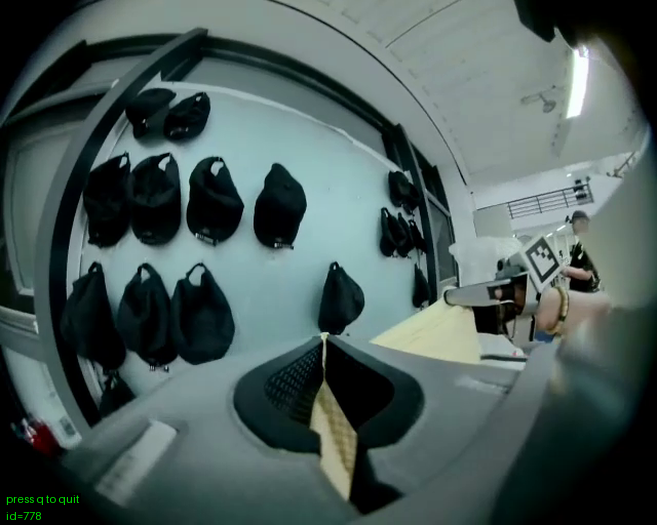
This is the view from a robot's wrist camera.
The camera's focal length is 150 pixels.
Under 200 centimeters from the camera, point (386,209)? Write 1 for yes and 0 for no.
1

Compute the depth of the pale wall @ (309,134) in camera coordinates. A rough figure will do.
~60 centimeters

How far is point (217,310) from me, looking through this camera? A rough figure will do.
~31 centimeters

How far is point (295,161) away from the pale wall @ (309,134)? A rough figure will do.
~20 centimeters

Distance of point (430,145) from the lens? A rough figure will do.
~135 centimeters

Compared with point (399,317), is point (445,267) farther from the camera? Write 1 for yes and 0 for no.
1

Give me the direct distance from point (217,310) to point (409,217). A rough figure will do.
~117 centimeters

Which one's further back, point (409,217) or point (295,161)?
point (409,217)

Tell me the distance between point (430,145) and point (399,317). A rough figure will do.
~191 centimeters

